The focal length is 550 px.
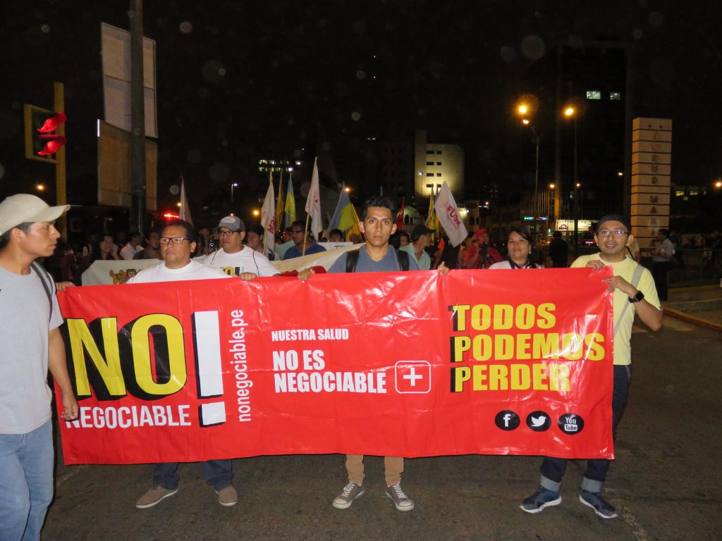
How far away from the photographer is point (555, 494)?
362 centimetres

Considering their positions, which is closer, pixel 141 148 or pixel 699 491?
pixel 699 491

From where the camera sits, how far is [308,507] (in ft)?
12.1

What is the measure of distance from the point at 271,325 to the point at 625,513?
2656 mm

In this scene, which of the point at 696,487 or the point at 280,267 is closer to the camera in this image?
the point at 696,487

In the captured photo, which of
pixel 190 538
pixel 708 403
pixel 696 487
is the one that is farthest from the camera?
pixel 708 403

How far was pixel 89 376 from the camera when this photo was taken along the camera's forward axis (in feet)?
12.5

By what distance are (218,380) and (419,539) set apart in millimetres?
1670

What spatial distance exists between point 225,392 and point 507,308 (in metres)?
2.05

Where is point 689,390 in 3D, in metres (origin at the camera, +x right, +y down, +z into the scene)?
(3.85, 1.41, 6.41)

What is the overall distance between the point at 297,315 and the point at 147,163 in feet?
19.0

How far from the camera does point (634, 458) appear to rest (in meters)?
4.48

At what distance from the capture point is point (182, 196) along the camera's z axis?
12.2m

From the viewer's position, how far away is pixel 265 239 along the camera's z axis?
1262cm

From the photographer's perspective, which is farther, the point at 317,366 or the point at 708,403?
the point at 708,403

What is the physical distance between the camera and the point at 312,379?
382 cm

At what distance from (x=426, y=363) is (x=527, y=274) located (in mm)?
936

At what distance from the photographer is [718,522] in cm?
344

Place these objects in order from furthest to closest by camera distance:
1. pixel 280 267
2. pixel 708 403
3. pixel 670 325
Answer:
pixel 670 325
pixel 280 267
pixel 708 403

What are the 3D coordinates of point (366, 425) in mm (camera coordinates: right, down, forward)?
(42, 1076, 3803)

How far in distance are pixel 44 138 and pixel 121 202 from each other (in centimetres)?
149

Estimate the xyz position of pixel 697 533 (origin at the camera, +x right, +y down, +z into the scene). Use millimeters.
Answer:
(2028, 1586, 3295)

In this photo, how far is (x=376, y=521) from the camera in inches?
138
